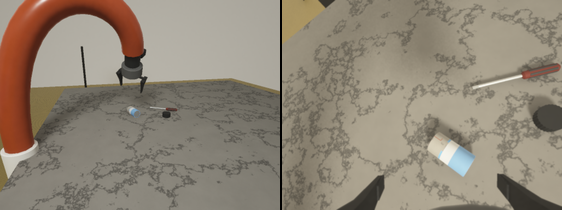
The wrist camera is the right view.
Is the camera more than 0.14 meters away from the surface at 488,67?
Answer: Yes.
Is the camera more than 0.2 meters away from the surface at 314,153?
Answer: Yes.
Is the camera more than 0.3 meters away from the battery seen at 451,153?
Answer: No.
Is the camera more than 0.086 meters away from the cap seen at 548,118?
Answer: Yes.
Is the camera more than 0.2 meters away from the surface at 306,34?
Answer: Yes.
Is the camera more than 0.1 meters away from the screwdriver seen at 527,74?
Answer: Yes.
